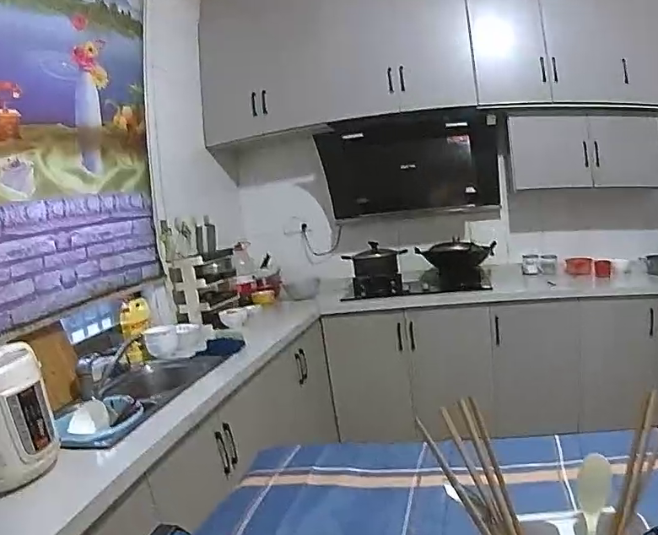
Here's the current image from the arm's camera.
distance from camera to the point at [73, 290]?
Approximately 5.3 ft.
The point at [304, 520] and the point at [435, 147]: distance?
Approximately 7.2 ft.
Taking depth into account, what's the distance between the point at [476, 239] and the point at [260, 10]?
Approximately 5.7 ft.
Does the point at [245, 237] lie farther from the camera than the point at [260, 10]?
Yes.
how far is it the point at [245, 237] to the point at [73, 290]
Approximately 5.0 ft.
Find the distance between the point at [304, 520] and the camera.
Approximately 2.1 ft.
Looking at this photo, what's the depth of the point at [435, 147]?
Approximately 8.3 ft.
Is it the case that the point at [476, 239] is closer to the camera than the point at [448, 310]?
No.
